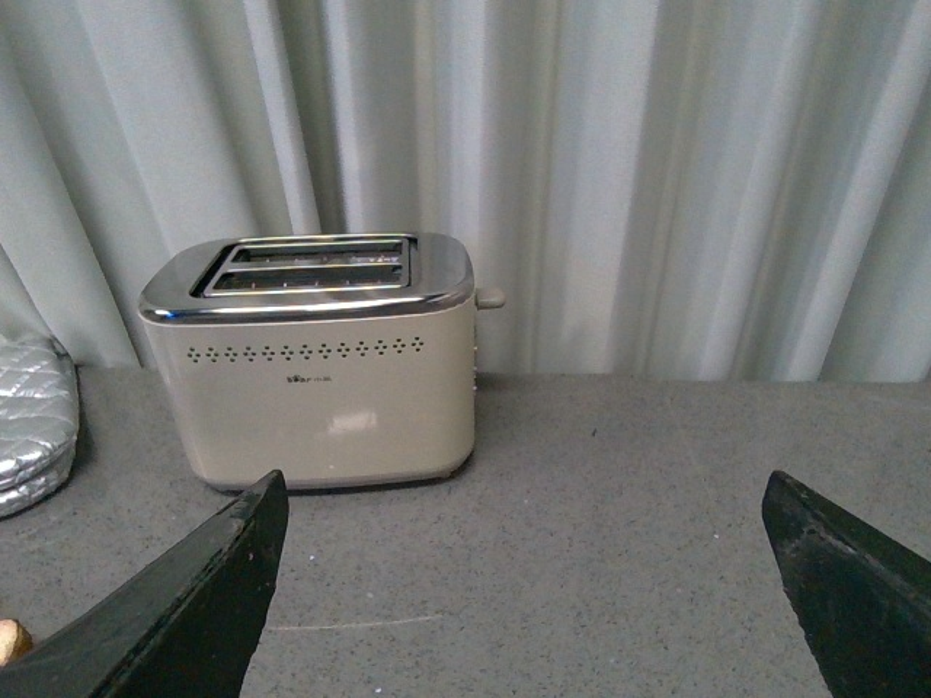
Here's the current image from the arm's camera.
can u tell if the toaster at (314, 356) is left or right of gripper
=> left
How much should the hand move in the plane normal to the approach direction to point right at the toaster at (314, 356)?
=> 11.9 centimeters left / 14.2 centimeters down
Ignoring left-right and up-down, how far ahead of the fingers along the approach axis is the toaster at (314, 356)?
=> 28.9 centimeters
